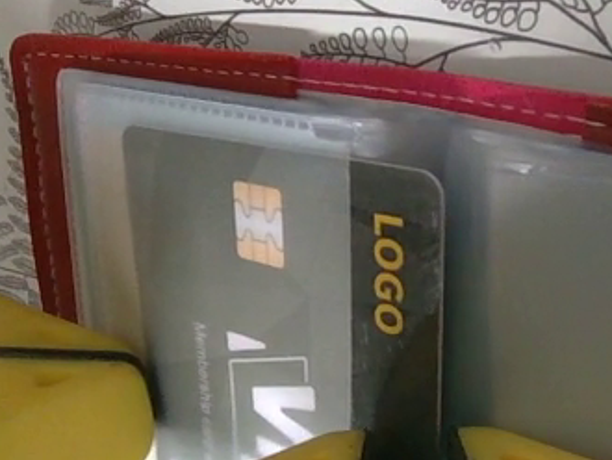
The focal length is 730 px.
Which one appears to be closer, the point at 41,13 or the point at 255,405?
the point at 255,405

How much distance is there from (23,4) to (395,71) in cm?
8.6

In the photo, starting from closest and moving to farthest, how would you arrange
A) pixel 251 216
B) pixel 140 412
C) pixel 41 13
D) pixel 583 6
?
pixel 583 6, pixel 251 216, pixel 140 412, pixel 41 13

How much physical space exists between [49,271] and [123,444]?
0.124 feet

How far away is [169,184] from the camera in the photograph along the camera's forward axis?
0.105 m

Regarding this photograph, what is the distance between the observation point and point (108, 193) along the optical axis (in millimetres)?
115

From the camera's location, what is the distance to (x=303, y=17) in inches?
4.01

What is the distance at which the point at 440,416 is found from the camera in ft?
0.285

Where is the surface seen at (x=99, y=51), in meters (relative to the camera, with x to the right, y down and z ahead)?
(-0.033, -0.029, 0.121)

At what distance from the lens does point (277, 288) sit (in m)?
0.097

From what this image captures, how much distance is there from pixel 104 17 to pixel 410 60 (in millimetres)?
63

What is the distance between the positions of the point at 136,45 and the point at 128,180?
0.076 feet

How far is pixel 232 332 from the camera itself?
10.6cm

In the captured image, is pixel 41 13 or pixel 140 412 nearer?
pixel 140 412

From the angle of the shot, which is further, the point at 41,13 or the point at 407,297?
the point at 41,13

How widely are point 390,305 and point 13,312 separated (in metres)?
0.071

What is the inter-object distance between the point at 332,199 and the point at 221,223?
20mm

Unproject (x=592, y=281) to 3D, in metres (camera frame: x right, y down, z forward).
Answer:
(0.029, 0.005, 0.071)

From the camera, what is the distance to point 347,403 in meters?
0.095

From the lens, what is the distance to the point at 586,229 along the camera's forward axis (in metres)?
0.070

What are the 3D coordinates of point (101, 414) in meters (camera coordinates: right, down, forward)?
(-0.030, 0.027, 0.113)

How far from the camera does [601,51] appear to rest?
0.251ft

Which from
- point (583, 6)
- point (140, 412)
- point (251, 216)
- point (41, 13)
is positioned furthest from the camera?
point (41, 13)
